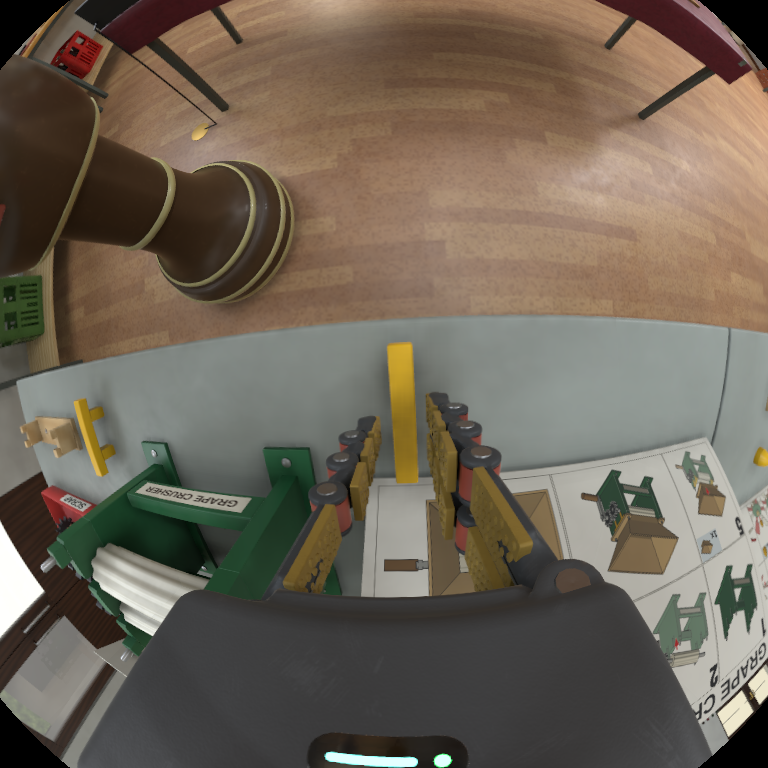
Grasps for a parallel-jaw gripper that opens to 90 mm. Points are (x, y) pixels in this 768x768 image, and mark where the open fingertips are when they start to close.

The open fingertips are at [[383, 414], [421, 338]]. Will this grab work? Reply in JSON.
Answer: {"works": false, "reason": "finger_hits_object"}

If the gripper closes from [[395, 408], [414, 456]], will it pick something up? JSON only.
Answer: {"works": false, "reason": "too_narrow"}

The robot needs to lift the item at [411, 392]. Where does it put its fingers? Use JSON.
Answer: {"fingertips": [[379, 407], [429, 405]]}

